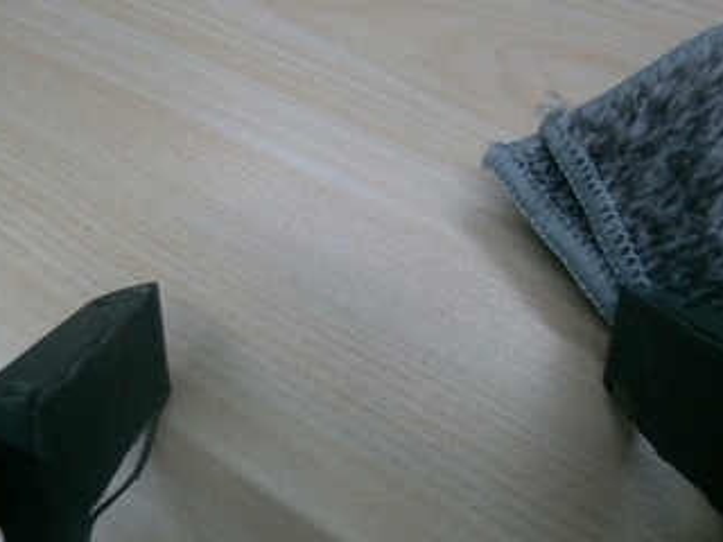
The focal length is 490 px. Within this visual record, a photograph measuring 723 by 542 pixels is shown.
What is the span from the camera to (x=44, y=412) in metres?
0.05

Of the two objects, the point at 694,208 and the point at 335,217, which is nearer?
the point at 694,208

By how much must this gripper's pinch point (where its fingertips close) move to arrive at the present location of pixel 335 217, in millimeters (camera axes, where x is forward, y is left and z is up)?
(5, 10, 19)

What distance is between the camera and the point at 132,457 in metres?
0.09

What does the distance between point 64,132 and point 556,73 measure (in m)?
0.14

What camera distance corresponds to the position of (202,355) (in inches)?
4.00

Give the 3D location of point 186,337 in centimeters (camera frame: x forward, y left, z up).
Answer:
(10.3, 3.7, -1.4)

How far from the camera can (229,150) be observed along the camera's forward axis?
4.99 inches

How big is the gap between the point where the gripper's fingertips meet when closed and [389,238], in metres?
0.01

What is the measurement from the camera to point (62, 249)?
0.370 ft

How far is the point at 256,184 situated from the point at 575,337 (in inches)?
3.21

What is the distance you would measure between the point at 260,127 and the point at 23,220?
0.06 metres

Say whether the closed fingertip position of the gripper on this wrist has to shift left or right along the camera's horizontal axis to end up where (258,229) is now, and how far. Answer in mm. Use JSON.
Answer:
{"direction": "left", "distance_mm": 28}

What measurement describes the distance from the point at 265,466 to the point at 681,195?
88 millimetres

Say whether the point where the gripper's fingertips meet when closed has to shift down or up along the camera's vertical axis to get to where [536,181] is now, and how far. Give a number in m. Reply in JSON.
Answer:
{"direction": "up", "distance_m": 0.025}

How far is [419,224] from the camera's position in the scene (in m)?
0.12

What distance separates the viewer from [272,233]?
11.6 centimetres

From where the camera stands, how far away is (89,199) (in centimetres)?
11.9

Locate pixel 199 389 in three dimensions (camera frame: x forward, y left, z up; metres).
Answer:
(0.098, 0.033, -0.024)

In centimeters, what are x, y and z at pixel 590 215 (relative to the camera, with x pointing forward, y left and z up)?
(9.3, -4.3, 1.0)

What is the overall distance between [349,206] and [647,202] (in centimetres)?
6.2

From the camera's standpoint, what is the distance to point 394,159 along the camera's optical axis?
12.6cm

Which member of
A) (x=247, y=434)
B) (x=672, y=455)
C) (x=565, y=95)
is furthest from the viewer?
(x=565, y=95)

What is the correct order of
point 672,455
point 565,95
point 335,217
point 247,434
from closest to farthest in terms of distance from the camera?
point 672,455
point 247,434
point 335,217
point 565,95

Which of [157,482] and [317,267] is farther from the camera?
[317,267]

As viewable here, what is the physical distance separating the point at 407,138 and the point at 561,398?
2.87 inches
